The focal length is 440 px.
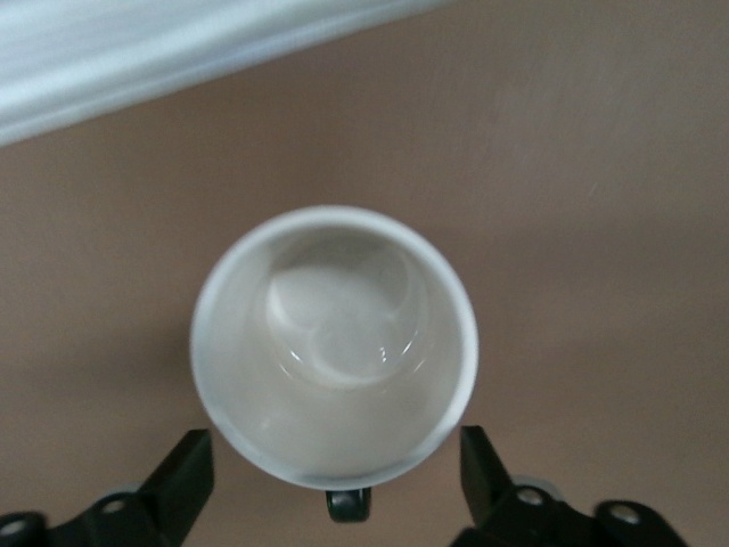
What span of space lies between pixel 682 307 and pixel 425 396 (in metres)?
0.146

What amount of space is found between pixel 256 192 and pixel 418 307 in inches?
4.02

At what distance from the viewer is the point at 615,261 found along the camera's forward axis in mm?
228

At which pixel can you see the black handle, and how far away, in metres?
(349, 503), 0.236 metres

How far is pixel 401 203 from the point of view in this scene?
0.747 feet

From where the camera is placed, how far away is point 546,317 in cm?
23.2

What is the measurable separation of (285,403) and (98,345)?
11.4 cm

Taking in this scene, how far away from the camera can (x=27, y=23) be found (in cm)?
21.4

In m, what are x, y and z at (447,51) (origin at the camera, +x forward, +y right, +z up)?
(0.220, 0.040, 0.112)

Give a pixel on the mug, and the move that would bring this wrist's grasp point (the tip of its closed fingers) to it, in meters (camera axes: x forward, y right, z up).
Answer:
(335, 342), offset (0.063, -0.005, 0.025)

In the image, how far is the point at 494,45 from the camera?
0.719ft

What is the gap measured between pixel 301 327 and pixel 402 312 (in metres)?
0.052

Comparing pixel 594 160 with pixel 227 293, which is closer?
pixel 227 293

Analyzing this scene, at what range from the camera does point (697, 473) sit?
0.238m

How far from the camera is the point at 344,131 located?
0.737 feet

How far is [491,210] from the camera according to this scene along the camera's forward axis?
22.7cm

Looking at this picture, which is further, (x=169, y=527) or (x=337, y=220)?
(x=337, y=220)

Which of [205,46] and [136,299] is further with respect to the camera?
[136,299]

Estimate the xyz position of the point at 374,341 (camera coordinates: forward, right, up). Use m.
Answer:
(0.227, 0.004, -0.034)
